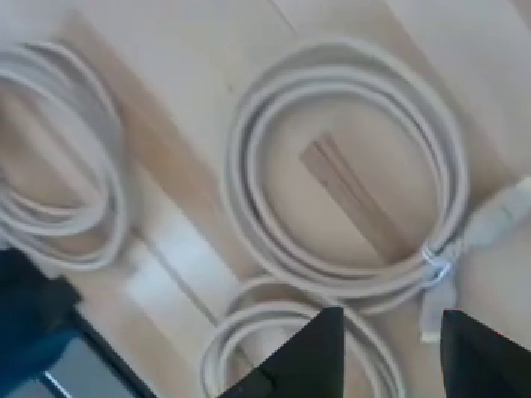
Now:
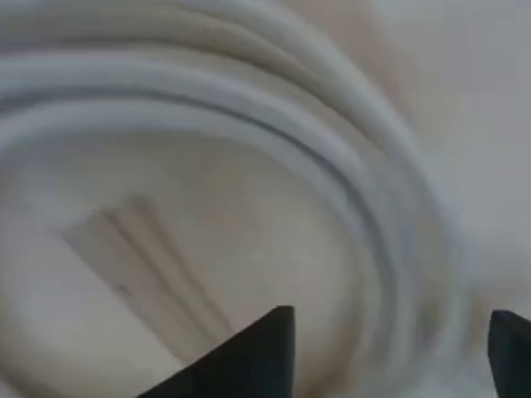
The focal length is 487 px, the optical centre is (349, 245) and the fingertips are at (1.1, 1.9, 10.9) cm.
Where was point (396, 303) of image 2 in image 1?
[457, 187]
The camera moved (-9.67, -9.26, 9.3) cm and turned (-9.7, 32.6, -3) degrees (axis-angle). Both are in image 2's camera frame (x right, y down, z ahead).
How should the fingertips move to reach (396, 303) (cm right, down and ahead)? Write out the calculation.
Same point in image 1: (457, 187)
Lens distortion: small
Corrected for the turn = (457, 187) rotated by (9.7, -32.6, 3) degrees = (175, 93)
Parallax in x = 175 - 396 = -221 px
Pixels from centre = 175 - 349 = -174 px
Depth = (focal length * move right - pixels from centre * move ahead) / parallax = (487 * (-9.67) - (-174) * 9.3) / (-221) = (-4709.29 - (-1618.2)) / (-221) = -3091.09 / (-221) = 14.0 cm
Right of the camera = (x - centre x) * depth / focal length = (396 - 349) * 14.0 / 487 = 1.4 cm
Down from the camera = (y - centre y) * depth / focal length = (303 - 245) * 14.0 / 487 = 1.7 cm
From the fingertips = (right, down, depth) - fingertips = (1.4, 1.7, 14.0) - (1.1, 1.9, 10.9) = (0.3, -0.2, 3.1) cm
Would closing now pinch that exact spot? no
